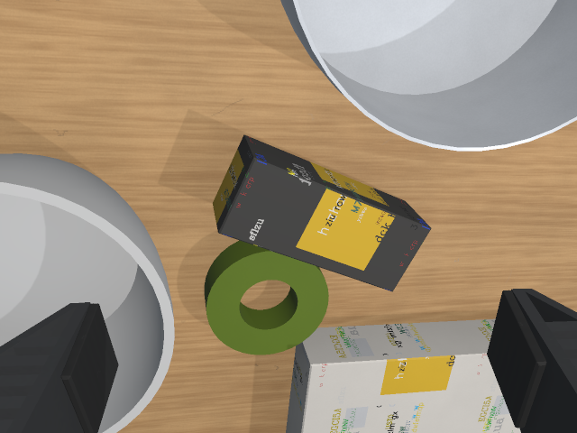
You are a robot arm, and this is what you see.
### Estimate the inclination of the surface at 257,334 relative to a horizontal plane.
1 deg

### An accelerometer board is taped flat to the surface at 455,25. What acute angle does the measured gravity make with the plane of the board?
90 deg

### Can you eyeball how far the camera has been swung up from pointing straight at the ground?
28 deg

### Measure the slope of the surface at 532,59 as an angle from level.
82 deg

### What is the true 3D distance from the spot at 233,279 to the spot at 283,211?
2.1 in

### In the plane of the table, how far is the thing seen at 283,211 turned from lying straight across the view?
26 deg

